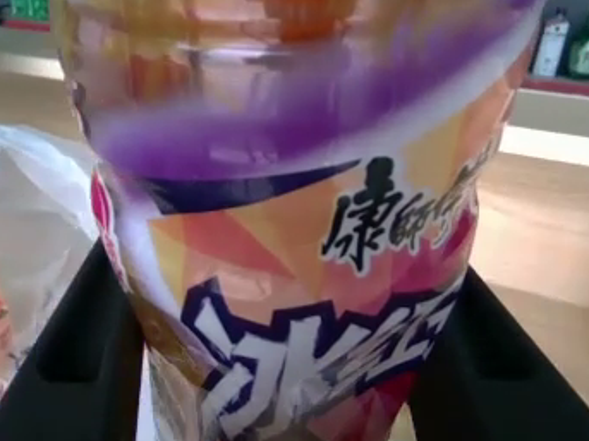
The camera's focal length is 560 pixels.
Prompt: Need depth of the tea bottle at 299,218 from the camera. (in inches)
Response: Looks like 2.6in.

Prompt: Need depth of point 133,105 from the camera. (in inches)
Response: Looks like 2.4in.

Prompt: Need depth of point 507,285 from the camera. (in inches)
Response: Looks like 21.6in.

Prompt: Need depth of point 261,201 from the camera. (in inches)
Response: Looks like 2.6in.

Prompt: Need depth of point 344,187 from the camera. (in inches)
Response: Looks like 2.6in.

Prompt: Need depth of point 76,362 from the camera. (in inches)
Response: Looks like 3.2in.

